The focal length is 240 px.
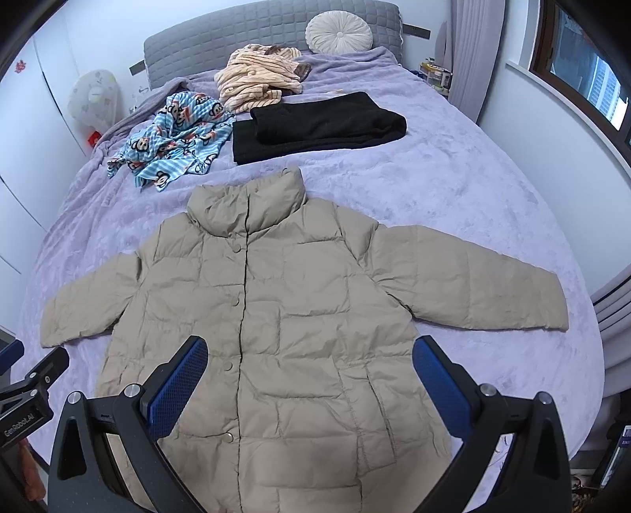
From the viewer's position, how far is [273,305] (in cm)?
35.7

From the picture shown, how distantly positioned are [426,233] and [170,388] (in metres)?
0.413

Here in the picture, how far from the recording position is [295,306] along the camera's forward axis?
0.351 metres

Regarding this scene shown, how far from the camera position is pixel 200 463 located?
224 mm

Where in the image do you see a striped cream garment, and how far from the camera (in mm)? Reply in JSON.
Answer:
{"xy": [260, 82], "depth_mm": 678}

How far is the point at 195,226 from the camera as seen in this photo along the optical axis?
427mm

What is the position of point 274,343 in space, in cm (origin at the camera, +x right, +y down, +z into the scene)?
(-4.6, 10.0, 32.6)

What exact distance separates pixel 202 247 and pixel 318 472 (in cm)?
40.9

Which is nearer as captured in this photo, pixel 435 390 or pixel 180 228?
pixel 435 390

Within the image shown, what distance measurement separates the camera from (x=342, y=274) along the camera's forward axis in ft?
1.192

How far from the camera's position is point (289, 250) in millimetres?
402

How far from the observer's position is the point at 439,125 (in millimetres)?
608

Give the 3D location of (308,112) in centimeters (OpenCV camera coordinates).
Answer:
(0.4, -47.4, 61.2)

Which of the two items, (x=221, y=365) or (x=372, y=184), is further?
(x=372, y=184)

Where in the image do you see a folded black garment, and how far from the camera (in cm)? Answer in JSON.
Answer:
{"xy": [315, 126], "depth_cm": 58.1}

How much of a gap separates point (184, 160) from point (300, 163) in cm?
32.6

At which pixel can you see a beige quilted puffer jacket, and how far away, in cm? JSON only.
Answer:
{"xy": [292, 311], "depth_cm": 34.8}

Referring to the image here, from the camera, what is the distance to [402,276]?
344 mm

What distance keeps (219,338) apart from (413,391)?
0.923 ft

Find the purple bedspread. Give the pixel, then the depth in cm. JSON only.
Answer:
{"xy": [473, 189], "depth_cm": 45.6}

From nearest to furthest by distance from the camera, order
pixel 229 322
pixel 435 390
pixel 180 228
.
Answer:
pixel 435 390 → pixel 229 322 → pixel 180 228

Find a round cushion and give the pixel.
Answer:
(338, 33)
